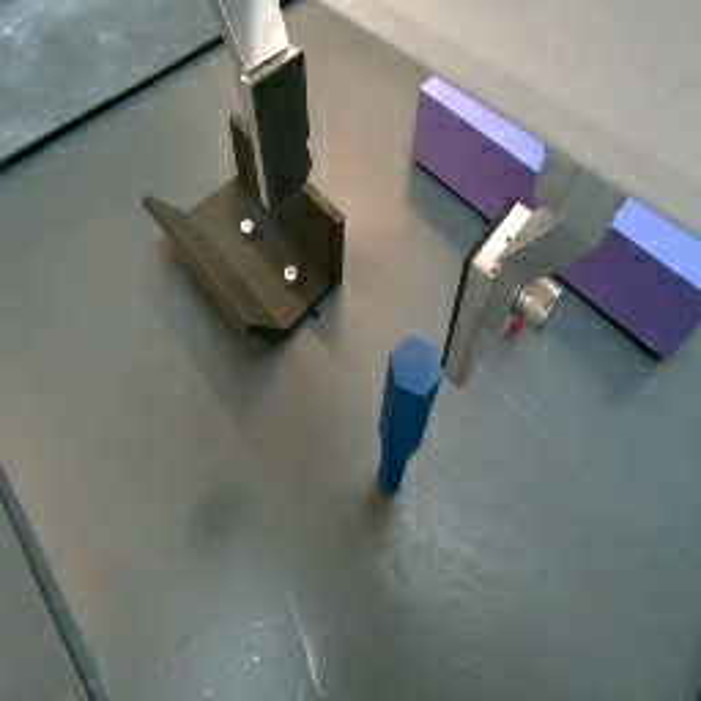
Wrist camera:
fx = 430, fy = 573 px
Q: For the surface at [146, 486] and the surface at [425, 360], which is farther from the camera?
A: The surface at [146, 486].
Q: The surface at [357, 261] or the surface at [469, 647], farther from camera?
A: Farther: the surface at [357, 261]
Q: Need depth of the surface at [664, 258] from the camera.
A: The depth is 26.9 centimetres.
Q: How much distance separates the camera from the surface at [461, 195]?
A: Its depth is about 36.0 centimetres.
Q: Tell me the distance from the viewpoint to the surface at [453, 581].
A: Roughly 23.8 centimetres from the viewpoint.
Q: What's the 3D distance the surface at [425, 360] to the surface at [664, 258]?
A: They're about 19.7 centimetres apart.
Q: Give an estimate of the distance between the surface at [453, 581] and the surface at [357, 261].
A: That's roughly 18.4 centimetres.
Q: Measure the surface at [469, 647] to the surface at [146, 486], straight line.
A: Around 19.7 centimetres.
